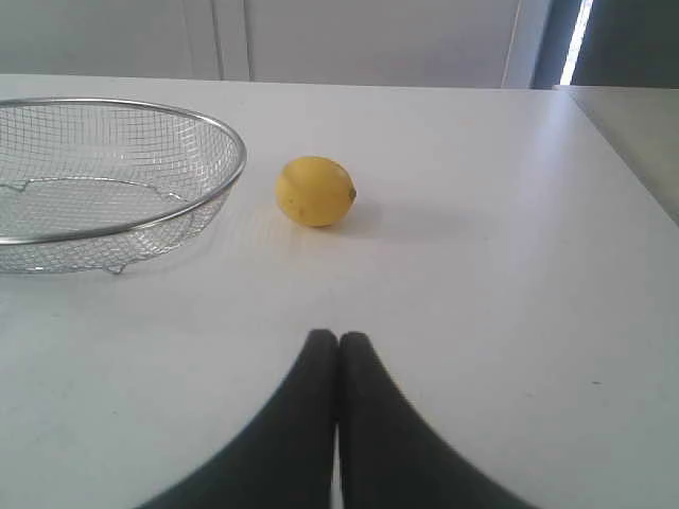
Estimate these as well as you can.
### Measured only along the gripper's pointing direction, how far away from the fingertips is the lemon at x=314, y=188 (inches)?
Approximately 11.9 inches

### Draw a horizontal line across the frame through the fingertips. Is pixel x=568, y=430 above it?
No

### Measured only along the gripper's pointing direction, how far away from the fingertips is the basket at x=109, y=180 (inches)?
Approximately 14.7 inches

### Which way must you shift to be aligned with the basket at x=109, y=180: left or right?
Left

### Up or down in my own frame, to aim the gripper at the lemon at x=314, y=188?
Down

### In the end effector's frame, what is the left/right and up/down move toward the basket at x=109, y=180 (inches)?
Left 8.1 inches, down 2.1 inches

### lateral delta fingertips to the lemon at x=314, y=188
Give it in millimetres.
Left 15 millimetres

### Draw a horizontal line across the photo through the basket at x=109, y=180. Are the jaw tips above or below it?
Below

